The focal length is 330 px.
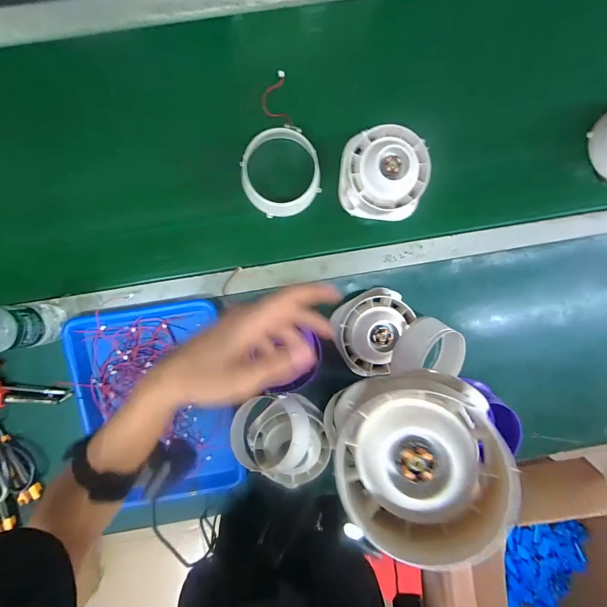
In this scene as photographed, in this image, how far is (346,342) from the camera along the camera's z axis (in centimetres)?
54.7

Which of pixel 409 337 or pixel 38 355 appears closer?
pixel 409 337

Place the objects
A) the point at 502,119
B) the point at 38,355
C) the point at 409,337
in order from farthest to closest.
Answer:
the point at 502,119, the point at 38,355, the point at 409,337

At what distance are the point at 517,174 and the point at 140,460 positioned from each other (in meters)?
0.760

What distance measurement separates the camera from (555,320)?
23.66 inches

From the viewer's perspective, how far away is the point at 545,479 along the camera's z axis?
3.787ft

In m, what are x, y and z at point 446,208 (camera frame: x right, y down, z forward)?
(0.302, -0.198, 0.709)

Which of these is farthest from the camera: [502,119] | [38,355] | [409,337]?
[502,119]

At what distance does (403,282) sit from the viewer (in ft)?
1.909

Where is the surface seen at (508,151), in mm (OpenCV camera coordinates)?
(386, -281, 637)

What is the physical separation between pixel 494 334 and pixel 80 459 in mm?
662

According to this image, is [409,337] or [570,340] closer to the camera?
[409,337]

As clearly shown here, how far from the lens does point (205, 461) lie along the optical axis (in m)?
0.557

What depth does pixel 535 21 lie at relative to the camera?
570 mm

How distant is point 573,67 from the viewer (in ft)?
1.909

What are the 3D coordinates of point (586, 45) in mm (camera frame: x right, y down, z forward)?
(462, -417, 566)

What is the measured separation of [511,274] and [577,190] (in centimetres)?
19.0

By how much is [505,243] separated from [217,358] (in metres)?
0.558

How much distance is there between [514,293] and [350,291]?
31.1cm

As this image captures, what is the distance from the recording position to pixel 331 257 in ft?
1.881

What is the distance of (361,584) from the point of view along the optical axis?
0.414 m

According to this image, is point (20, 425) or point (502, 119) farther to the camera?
point (502, 119)

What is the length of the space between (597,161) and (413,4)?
0.432 meters
